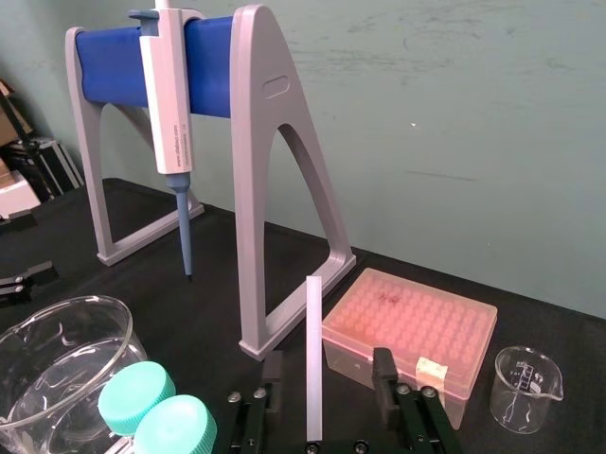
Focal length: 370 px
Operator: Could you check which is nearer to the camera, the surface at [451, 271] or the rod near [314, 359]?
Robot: rod near [314, 359]
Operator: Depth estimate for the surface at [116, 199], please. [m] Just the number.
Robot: 0.673
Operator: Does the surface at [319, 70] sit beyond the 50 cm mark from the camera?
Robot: yes
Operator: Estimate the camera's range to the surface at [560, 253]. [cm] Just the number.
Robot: 59.4
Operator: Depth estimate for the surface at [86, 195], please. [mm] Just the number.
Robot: 699
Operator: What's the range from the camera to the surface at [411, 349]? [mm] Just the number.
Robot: 269
